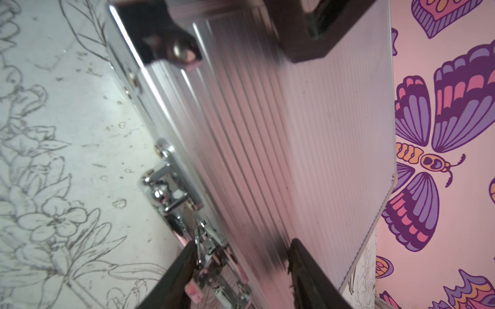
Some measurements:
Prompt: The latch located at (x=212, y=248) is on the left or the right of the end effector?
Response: Left.

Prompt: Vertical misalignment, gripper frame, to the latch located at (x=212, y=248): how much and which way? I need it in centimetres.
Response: Up: 0.6 centimetres.

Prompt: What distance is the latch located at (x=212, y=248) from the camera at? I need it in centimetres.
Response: 9.0 centimetres.

